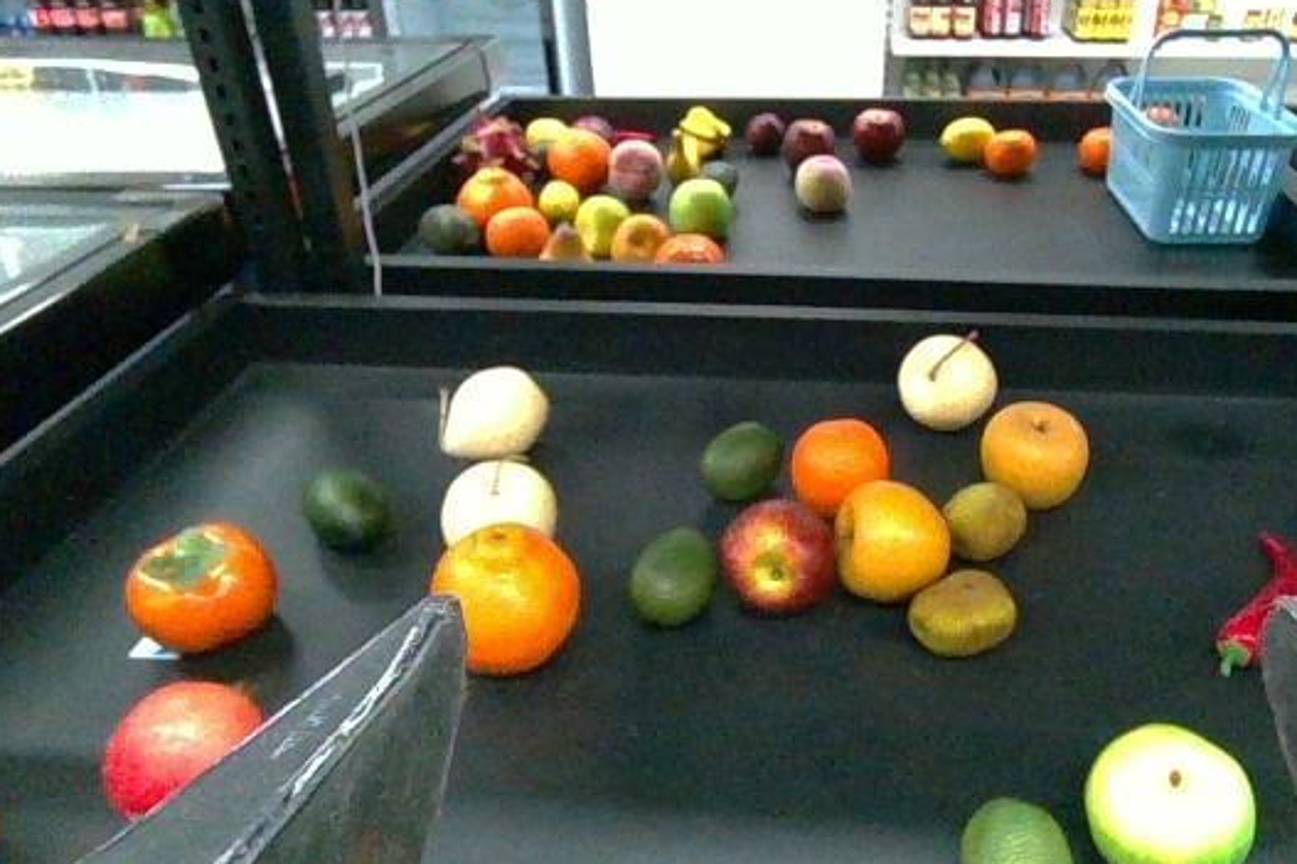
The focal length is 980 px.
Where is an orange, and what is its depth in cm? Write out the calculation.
Position in the image: (510, 574)
Edge pixels: (482, 531), (541, 663)
Size in the image = sqrt((541 - 482)^2 + (663 - 531)^2) = 145 px
Real size: about 9.4 cm
Depth = focal length * real size / size in the image = 980 * 9.4 / 145 = 63.5 cm
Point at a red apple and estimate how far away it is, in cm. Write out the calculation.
Position in the image: (778, 547)
Edge pixels: (778, 500), (778, 614)
Size in the image = 614 - 500 = 114 px
Real size: about 8.1 cm
Depth = focal length * real size / size in the image = 980 * 8.1 / 114 = 69.6 cm
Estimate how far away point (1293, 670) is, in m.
0.095
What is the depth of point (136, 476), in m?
0.858
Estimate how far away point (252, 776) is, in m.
0.072
